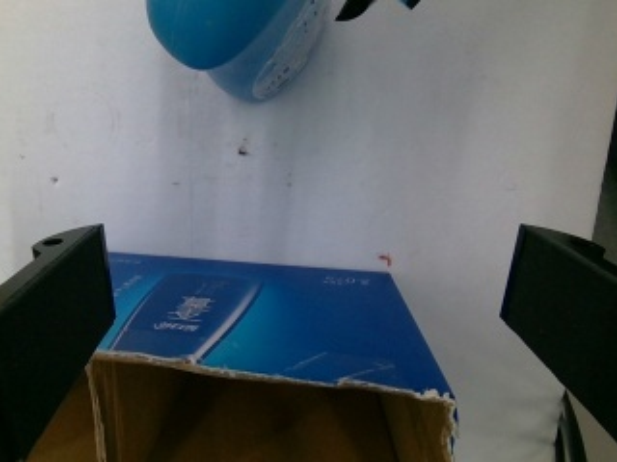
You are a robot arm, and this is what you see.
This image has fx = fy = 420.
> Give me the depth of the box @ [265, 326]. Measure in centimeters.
The box @ [265, 326] sits about 21.2 cm away.
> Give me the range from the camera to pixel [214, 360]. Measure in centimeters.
Depth: 17.3 cm.
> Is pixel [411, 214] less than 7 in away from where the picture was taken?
No
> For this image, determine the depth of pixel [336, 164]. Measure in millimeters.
It's roughly 312 mm from the lens.
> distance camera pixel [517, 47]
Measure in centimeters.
The camera is 29.6 cm from pixel [517, 47].
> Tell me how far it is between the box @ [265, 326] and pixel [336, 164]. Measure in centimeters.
Best guess: 14.6 cm.
